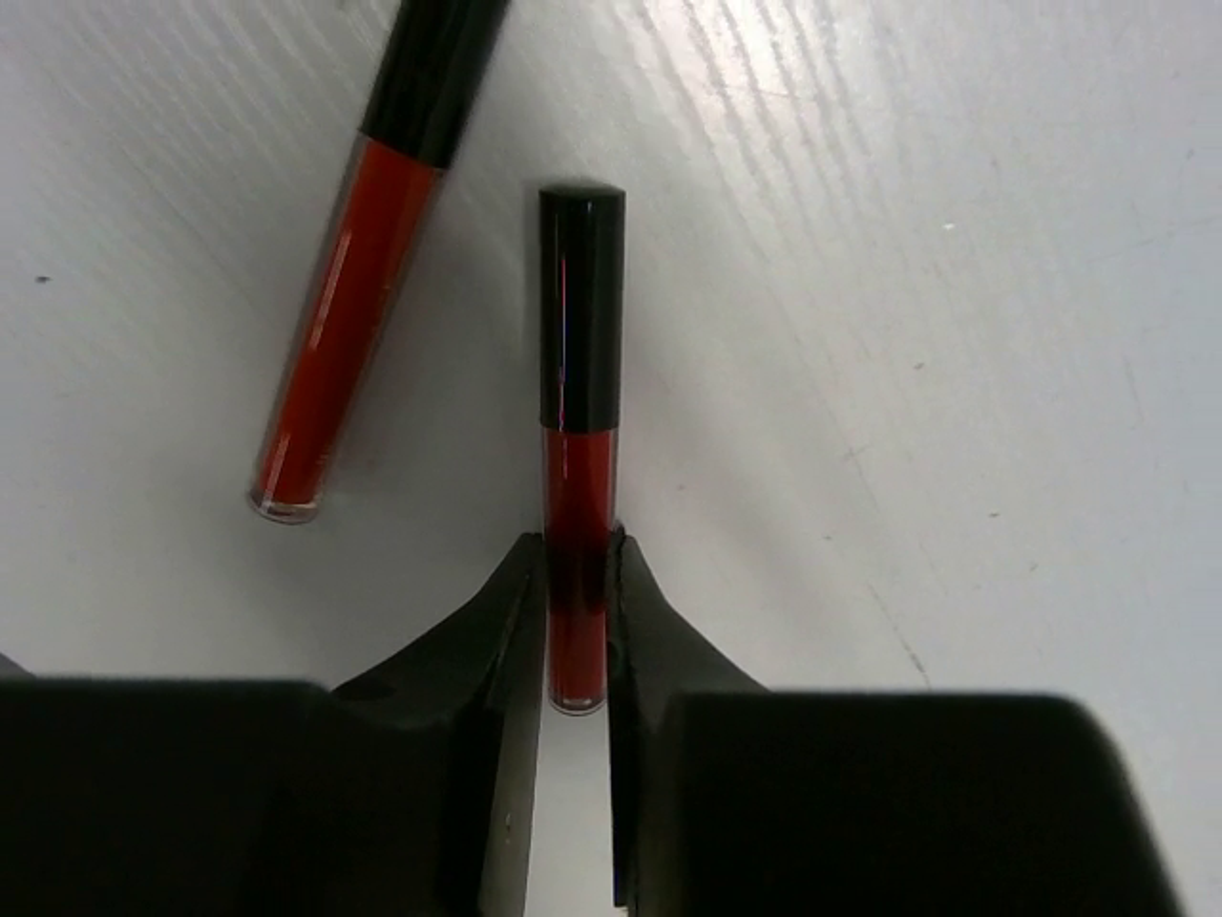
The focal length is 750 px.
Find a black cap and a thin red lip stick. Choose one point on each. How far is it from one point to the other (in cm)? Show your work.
Black cap: pixel (579, 214), depth ≈ 11.0 cm
Thin red lip stick: pixel (440, 46), depth ≈ 10.0 cm
Difference across the image ≈ 2.7 cm
Depth difference = 11.0 − 10.0 = 1.0 cm
Distance = √(difference across the image² + depth difference²) = √(2.7² + 1.0²) = 2.9 cm
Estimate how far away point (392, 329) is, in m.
0.125
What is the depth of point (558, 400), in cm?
12.4
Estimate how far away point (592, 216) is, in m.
0.110
